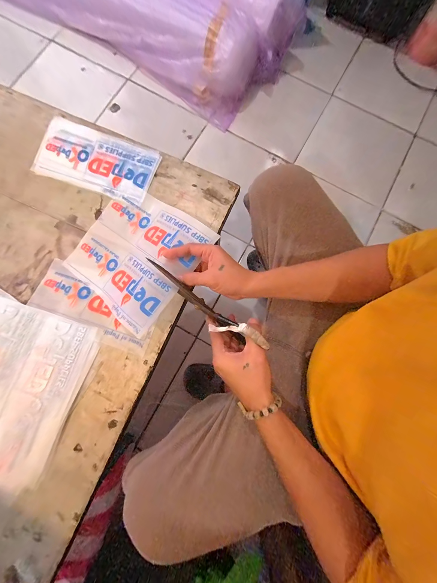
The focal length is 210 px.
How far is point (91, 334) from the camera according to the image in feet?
1.265

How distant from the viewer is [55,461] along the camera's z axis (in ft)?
1.144

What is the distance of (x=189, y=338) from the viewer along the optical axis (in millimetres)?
763

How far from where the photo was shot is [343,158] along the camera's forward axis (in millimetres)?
1179

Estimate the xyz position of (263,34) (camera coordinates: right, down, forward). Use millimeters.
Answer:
(166, -949, 788)

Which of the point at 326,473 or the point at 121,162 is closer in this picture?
the point at 326,473

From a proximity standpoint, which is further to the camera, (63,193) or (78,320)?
(63,193)

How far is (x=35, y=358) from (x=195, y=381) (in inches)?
17.65

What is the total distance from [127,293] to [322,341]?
1.106 ft

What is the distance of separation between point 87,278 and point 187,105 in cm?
90.2

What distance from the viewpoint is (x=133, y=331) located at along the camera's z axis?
0.347 metres

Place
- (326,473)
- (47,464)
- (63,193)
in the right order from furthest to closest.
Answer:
(63,193), (47,464), (326,473)

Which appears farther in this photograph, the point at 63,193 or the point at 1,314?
the point at 63,193

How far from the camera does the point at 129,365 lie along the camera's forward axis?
0.376 meters

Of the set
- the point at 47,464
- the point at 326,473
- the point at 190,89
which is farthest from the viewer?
the point at 190,89

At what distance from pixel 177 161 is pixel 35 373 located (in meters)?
0.472

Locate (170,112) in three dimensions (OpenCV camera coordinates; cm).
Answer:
(-19.4, -72.0, 86.0)

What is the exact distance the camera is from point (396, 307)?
27.1 cm

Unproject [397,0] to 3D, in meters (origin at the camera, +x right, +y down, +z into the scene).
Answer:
(0.864, -1.406, 1.031)

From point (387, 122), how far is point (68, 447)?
5.343 feet

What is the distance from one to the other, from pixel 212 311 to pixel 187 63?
1.020 meters

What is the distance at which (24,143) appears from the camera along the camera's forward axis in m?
0.440

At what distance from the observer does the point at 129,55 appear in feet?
2.973
